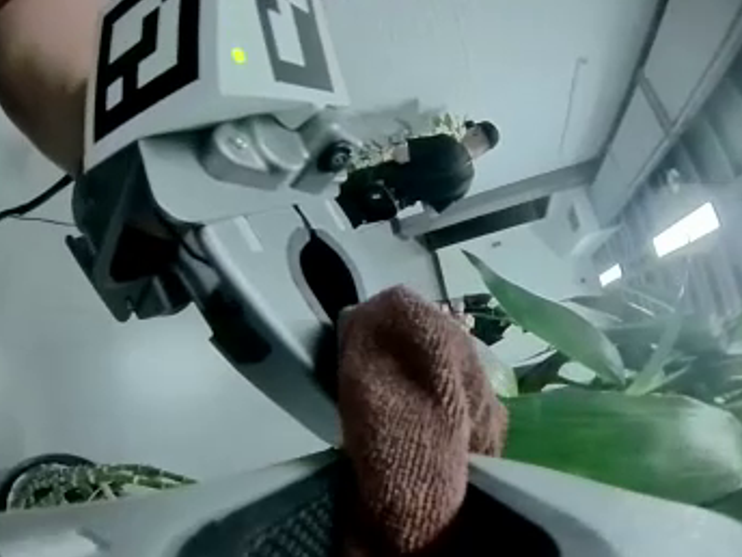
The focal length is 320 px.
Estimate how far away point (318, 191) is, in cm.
14.1
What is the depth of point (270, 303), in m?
0.093
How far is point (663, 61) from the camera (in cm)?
169.4
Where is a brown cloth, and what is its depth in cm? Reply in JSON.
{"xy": [419, 409], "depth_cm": 7.9}
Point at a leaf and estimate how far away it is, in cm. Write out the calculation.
Position in the image: (559, 324)
Edges: (483, 280), (620, 363)
Size in pixels = sqrt((620 - 483)^2 + (363 - 280)^2) = 160 px
Physical size ≈ 15.6 cm
Distance = focal length * physical size / size in pixels = 320 * 15.6 / 160 = 31.2 cm
